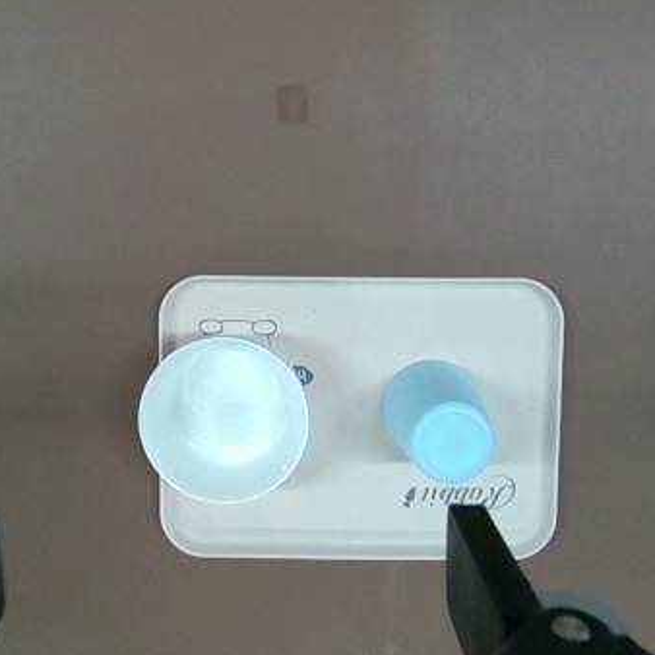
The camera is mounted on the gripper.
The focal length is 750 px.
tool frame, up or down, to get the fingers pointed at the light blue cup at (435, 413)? down
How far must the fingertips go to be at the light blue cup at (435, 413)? 35.5 cm
